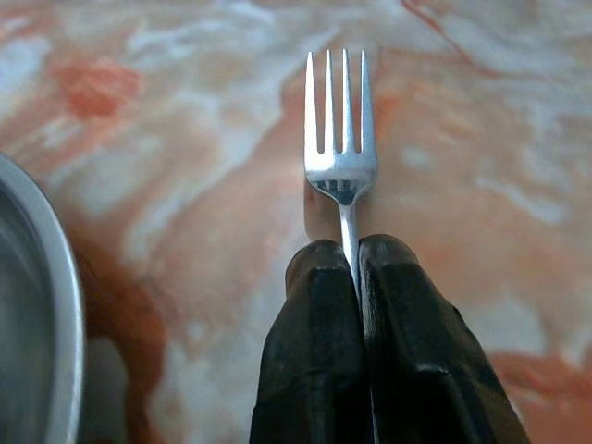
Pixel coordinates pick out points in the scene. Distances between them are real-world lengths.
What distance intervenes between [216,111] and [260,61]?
34 mm

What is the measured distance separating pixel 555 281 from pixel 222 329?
0.103 metres

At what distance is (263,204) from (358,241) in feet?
0.115

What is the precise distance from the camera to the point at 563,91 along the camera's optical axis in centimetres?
15.8

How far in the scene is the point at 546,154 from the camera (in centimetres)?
14.0

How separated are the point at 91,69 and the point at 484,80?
0.179m

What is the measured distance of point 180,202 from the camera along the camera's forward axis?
0.433 feet

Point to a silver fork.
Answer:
[341,166]

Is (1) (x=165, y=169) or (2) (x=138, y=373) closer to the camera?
(2) (x=138, y=373)

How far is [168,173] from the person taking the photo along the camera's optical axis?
139 millimetres

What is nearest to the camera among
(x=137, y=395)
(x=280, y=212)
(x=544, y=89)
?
(x=137, y=395)

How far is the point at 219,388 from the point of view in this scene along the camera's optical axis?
0.099m

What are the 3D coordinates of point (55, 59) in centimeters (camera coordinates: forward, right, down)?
(17.4, -11.4, -7.7)

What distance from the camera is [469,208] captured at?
127 mm

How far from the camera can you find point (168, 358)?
0.344 feet

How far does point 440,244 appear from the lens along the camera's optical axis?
0.120m

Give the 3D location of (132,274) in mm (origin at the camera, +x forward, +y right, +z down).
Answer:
(119, -53, 17)
